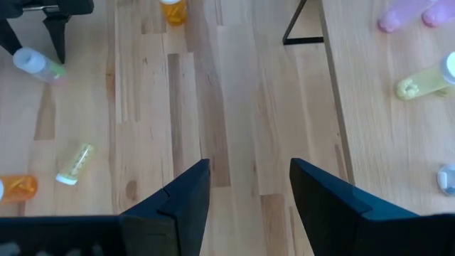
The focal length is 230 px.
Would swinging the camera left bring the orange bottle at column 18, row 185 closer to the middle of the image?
yes
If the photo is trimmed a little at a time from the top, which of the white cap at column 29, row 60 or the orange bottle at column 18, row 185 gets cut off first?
the white cap
